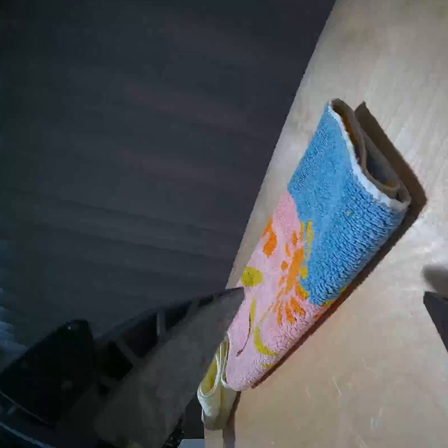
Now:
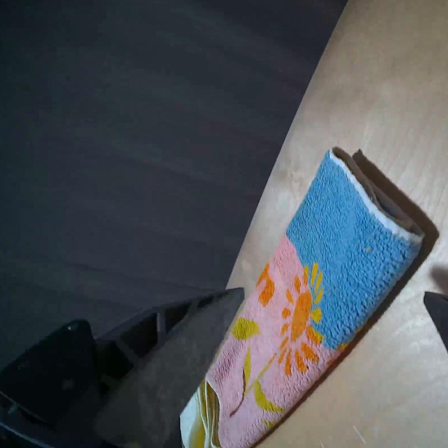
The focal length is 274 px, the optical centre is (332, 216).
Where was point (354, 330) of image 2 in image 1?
[337, 290]
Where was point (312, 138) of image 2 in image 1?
[323, 87]
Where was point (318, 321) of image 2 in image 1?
[304, 278]
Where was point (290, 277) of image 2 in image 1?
[289, 231]
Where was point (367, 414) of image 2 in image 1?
[345, 369]
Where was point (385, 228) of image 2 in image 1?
[366, 193]
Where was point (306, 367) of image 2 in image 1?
[294, 319]
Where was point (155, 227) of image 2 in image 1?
[181, 174]
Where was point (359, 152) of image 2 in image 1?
[363, 104]
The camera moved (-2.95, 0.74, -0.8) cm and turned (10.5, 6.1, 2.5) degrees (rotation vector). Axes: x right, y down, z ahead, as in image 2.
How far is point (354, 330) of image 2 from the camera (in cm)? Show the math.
Match in image 1: (337, 290)
Lens distortion: small
With the camera's turn undone = (337, 290) rotated by (-10.5, -6.1, -2.5) degrees = (312, 348)
Disparity in x = 312 - 354 = -42 px
Pixels from centre = 312 - 332 = -20 px
Depth = (focal length * move right - pixels from centre * move ahead) / disparity = (274 * (-2.95) - (-20) * (-0.8)) / (-42) = (-808.3 - 16) / (-42) = -824.3 / (-42) = 19.6 cm
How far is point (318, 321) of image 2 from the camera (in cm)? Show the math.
Match in image 1: (304, 278)
Lens distortion: small
With the camera's turn undone = (304, 278) rotated by (-10.5, -6.1, -2.5) degrees = (275, 337)
Disparity in x = 275 - 318 = -43 px
Pixels from centre = 275 - 332 = -57 px
Depth = (focal length * move right - pixels from centre * move ahead) / disparity = (274 * (-2.95) - (-57) * (-0.8)) / (-43) = (-808.3 - 45.6) / (-43) = -853.9 / (-43) = 19.9 cm
